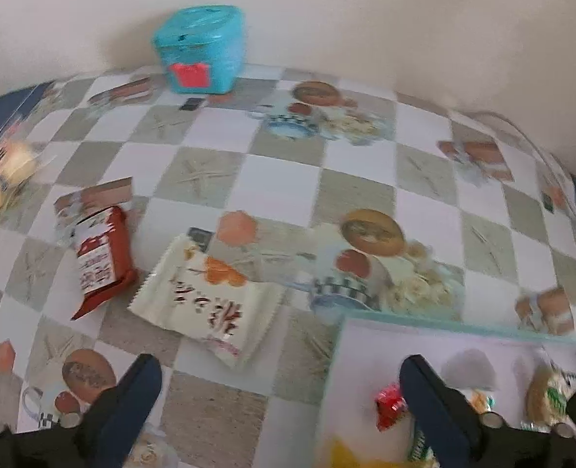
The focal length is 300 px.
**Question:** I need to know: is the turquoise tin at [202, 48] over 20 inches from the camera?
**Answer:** No.

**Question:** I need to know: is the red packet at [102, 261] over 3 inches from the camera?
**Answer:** Yes.

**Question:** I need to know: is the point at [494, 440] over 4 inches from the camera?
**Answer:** No.

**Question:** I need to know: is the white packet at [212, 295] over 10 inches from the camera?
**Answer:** No.

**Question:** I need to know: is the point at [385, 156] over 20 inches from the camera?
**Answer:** No.

